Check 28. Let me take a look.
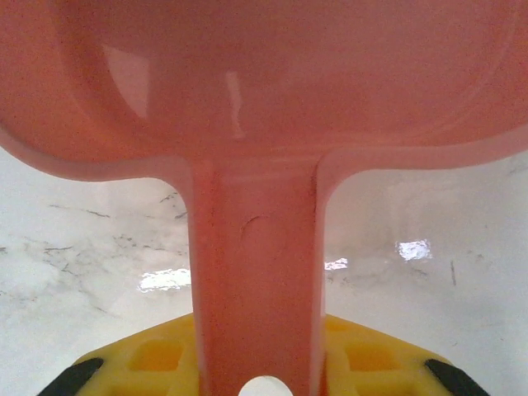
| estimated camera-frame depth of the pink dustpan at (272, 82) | 100 mm |
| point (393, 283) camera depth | 117 mm |
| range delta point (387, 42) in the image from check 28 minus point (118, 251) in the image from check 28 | -35 mm |
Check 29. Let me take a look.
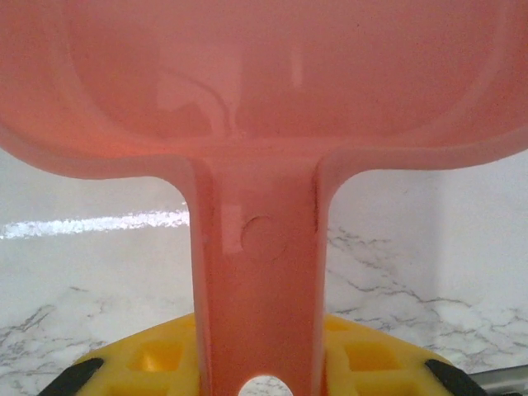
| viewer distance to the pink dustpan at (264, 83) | 105 mm |
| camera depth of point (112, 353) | 64 mm |
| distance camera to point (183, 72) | 104 mm |
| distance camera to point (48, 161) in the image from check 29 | 60 mm |
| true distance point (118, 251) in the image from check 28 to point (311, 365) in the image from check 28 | 94 mm |
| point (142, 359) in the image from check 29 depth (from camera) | 67 mm |
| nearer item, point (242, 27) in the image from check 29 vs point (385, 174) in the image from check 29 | Point (242, 27) in the image from check 29 |
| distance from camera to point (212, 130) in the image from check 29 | 105 mm |
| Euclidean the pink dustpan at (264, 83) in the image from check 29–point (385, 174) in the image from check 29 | 75 mm |
